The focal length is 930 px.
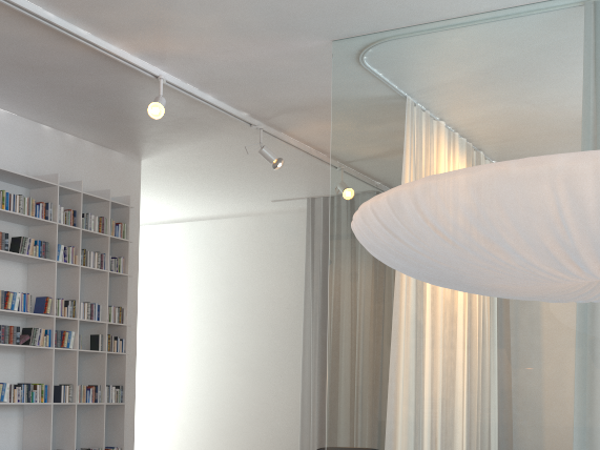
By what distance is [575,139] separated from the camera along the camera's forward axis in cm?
383

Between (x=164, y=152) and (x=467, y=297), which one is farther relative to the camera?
(x=164, y=152)

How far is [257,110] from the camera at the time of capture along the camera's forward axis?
5.53m

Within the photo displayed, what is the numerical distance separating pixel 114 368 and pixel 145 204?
95.9 inches

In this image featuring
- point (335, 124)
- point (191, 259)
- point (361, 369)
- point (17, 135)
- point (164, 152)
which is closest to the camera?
point (361, 369)

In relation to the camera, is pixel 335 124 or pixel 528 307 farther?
pixel 335 124

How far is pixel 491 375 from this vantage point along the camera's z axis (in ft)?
12.5

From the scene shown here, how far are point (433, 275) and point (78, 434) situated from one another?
156 inches

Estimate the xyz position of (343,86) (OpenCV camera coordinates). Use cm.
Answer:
(20, -62, 440)

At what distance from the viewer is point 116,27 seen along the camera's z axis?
437 centimetres

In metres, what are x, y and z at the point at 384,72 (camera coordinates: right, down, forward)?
(0.38, -0.68, 4.31)

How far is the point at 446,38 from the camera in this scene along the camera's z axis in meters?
4.19

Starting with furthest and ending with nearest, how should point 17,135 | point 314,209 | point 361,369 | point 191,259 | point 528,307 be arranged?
point 191,259, point 314,209, point 17,135, point 361,369, point 528,307

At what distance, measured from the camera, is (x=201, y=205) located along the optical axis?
8219 mm

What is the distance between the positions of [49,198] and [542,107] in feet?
9.98

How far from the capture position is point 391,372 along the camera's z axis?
403cm

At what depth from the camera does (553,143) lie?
12.7 ft

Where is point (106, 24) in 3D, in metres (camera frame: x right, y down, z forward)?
(-0.86, -0.88, 4.33)

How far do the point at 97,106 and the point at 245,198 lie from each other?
253 cm

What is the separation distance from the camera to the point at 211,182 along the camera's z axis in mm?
7340

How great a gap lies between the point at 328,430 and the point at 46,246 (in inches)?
89.5

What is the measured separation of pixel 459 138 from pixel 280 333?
14.2 ft

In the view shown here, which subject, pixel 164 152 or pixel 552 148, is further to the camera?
pixel 164 152
